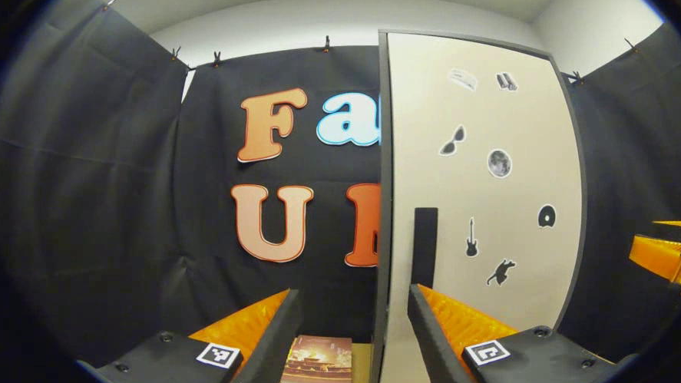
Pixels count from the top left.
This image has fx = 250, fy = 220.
Need the closer of the spot at <443, 34> and the spot at <558, 150> to the camera. Answer: the spot at <558, 150>
Need the closer of the spot at <285, 49> and the handle located at <424, 245> to the camera. Answer: the handle located at <424, 245>
Need the closer of the spot at <527, 94> and the spot at <256, 291> to the camera. Answer: the spot at <527, 94>
